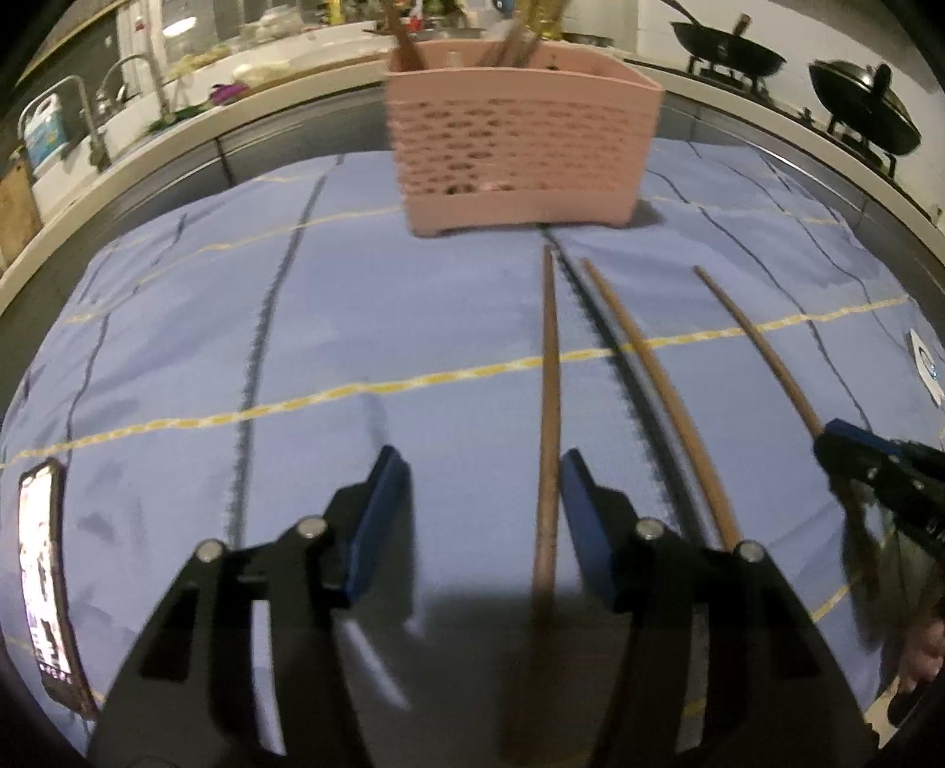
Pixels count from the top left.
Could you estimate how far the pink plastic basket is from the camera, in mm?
Close to 170 millimetres.
